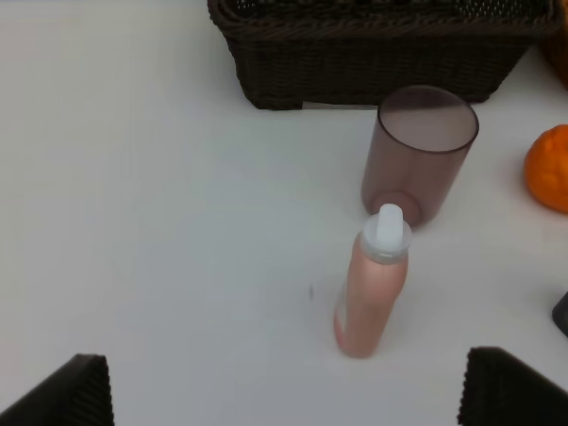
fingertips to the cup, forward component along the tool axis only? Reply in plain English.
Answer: Approximately 10.6 inches.
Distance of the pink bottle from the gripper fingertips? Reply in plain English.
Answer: Roughly 8.6 inches.
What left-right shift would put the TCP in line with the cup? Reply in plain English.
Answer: It comes to 3.8 inches to the right.
